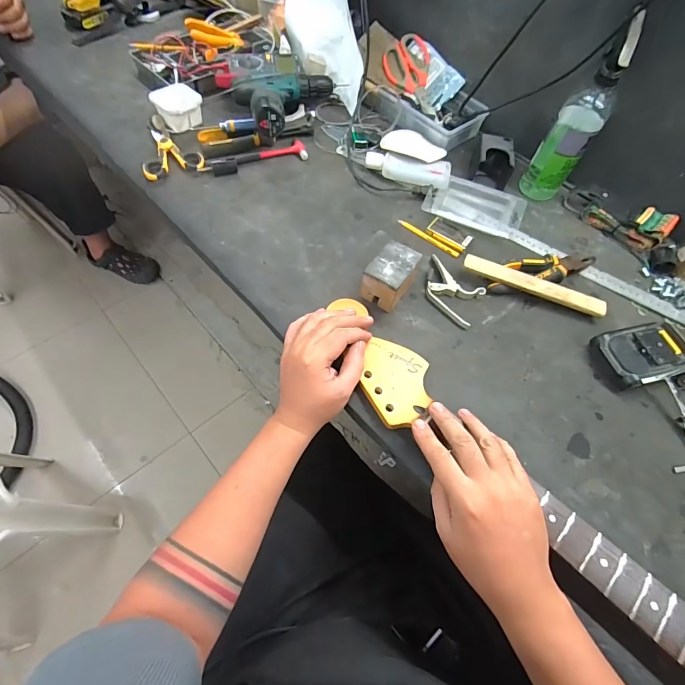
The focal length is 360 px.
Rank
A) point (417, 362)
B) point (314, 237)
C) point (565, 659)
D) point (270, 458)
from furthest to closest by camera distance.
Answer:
point (314, 237)
point (417, 362)
point (270, 458)
point (565, 659)

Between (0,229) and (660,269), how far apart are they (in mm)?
2165

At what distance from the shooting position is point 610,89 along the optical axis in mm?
504

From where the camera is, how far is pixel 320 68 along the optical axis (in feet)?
2.41

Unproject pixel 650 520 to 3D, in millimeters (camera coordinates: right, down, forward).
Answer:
(329, 191, 392)

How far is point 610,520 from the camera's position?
39.1cm

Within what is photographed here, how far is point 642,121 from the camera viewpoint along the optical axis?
54.8cm

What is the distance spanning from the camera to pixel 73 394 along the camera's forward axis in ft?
3.88

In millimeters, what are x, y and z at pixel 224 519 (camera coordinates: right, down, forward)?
(-125, 187, 382)

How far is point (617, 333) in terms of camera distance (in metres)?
0.48

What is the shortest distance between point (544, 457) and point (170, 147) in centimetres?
74.4

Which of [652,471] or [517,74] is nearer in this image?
[652,471]

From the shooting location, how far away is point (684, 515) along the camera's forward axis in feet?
1.30

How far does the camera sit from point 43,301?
1.34m

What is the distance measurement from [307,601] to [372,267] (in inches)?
17.23

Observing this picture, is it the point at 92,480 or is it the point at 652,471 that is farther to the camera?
the point at 92,480

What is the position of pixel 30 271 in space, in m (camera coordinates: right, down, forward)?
(-1.212, -0.274, 1.398)

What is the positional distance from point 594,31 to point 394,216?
14.10 inches

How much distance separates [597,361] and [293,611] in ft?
1.65

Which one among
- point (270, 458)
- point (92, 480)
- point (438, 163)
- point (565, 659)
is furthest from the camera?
point (92, 480)

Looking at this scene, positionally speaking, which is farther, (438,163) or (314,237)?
(438,163)

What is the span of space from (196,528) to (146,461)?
86.6 cm

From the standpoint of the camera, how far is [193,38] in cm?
75.9
